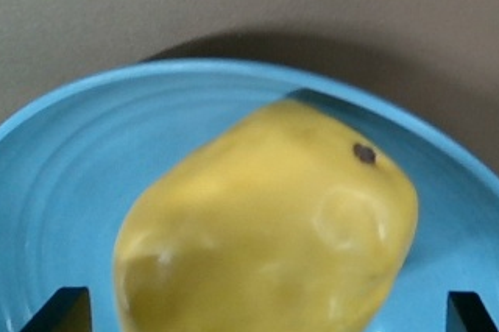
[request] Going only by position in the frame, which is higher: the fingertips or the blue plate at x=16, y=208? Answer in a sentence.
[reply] The blue plate at x=16, y=208 is higher in the frame.
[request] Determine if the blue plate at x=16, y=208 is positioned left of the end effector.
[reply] yes
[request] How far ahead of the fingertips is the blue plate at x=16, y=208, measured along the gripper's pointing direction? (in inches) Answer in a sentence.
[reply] Ignoring sideways offset, the blue plate at x=16, y=208 is ahead of the fingertips along the gripper's axis by 1.0 inches.
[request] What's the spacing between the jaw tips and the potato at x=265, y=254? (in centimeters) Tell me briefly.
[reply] The potato at x=265, y=254 sits 3.9 centimeters from the gripper's fingertips.
